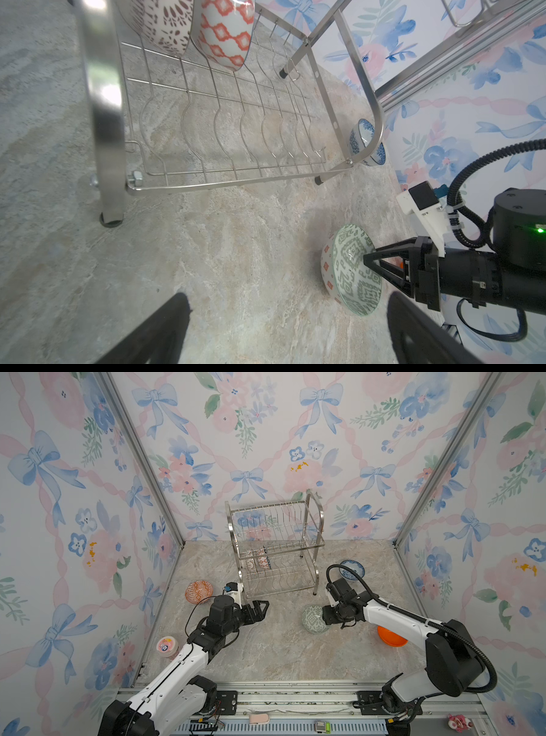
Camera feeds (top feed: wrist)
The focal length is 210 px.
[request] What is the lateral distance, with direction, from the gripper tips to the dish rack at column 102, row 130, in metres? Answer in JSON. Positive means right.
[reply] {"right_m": -0.082}
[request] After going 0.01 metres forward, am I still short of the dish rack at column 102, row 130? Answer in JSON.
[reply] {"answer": true}
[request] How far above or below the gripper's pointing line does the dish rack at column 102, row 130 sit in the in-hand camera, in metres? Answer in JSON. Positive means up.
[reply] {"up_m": 0.067}
